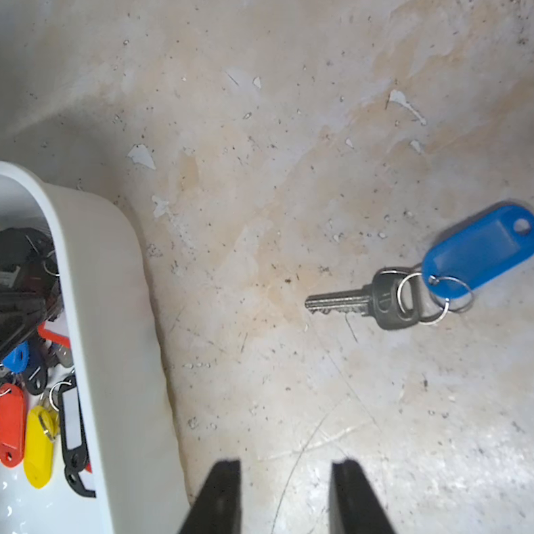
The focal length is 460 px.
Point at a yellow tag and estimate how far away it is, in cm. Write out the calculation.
Pixel: (42, 421)
Endpoints: (37, 488), (44, 406)
Size in the image = √((44 - 37)² + (488 - 406)²) = 82 px
Actual size ≈ 5.1 cm
Depth = focal length · actual size / size in the image = 460 · 5.1 / 82 = 28.6 cm
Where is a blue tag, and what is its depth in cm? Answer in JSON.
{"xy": [497, 241], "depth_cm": 18.1}
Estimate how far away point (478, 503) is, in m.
0.186
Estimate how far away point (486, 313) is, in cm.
18.5
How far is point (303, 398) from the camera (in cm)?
21.5
